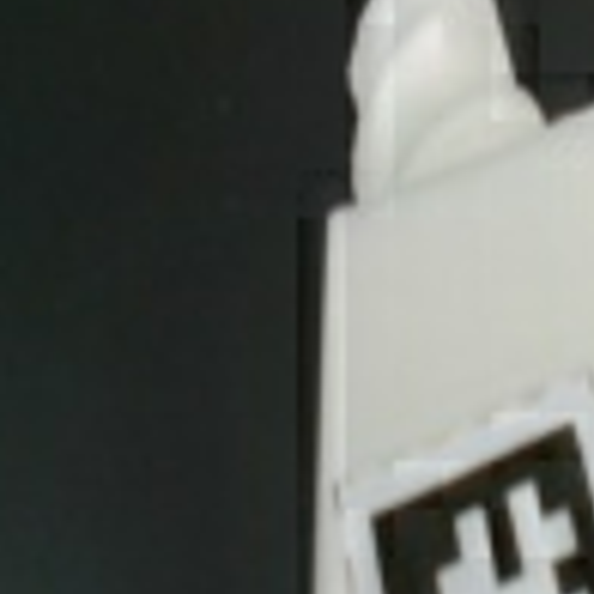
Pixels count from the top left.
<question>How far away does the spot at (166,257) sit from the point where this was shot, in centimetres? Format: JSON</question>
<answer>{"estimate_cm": 21}</answer>
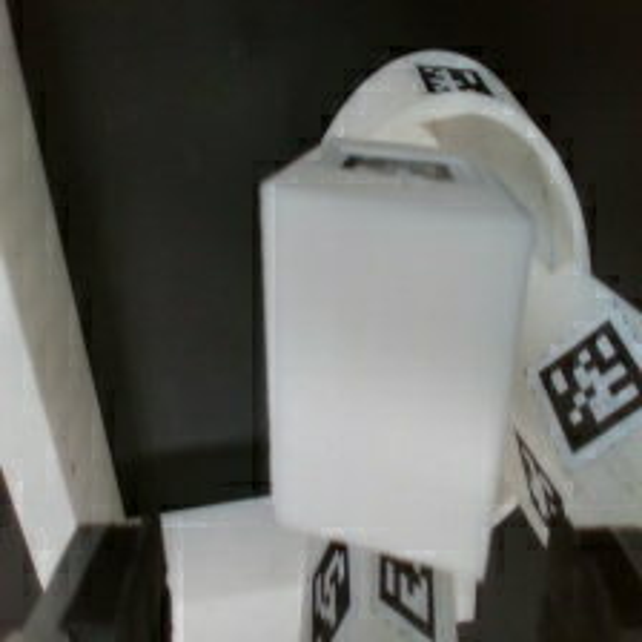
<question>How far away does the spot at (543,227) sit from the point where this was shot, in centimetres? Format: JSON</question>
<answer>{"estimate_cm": 16}</answer>
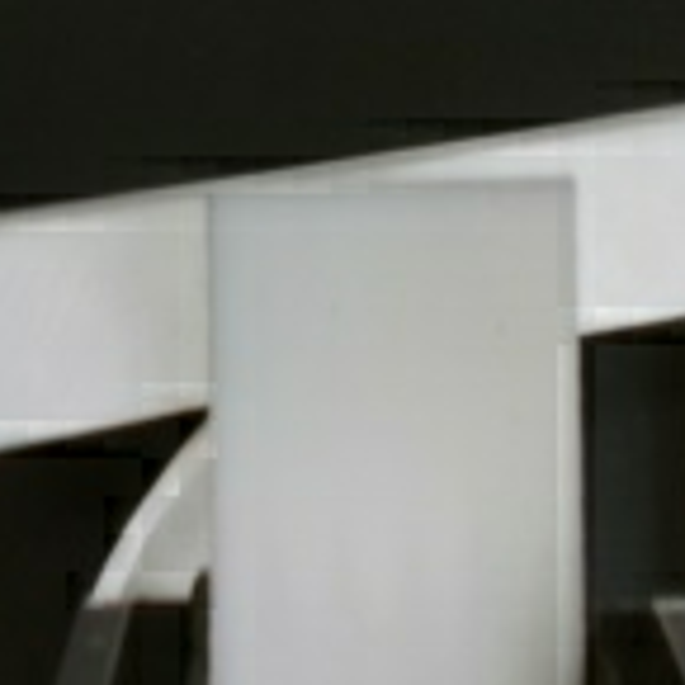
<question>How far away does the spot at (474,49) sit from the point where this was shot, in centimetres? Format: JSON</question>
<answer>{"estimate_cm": 16}</answer>
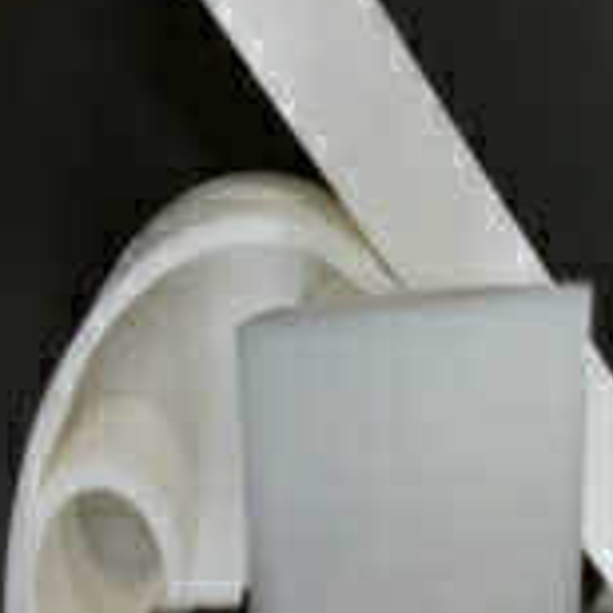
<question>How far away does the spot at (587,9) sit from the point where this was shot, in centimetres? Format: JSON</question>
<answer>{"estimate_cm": 15}</answer>
